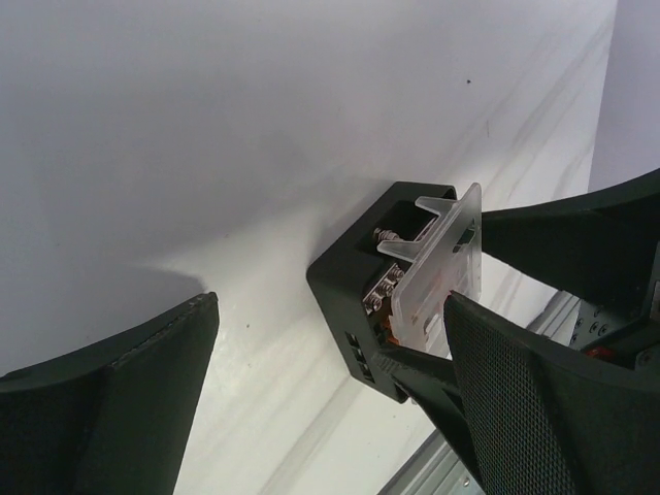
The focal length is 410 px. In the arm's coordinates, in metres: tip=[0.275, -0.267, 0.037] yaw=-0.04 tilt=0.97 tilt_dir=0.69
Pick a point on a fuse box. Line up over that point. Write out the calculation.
Fuse box: at (356, 290)
Spot straight below the gripper: (268, 273)
Gap right in the image ~ 0.022 m
Gap up in the image ~ -0.006 m
Image right, in the arm's axes = (cos(yaw), sin(yaw)) = (cos(-0.04), sin(-0.04)) = (0.999, -0.040)
Image up, in the arm's axes = (-sin(yaw), cos(yaw)) = (0.040, 0.999)
Move = gap right * image right + gap up * image up = 0.022 * (0.999, -0.040) + (-0.006) * (0.040, 0.999) = (0.022, -0.007) m
Target = tip + move = (0.275, -0.267) + (0.022, -0.007) = (0.297, -0.274) m
Distance to move = sqrt(0.022**2 + (-0.007)**2) = 0.023 m
Lined up already (within 0.02 m)? 0.023 >= 0.02, so no
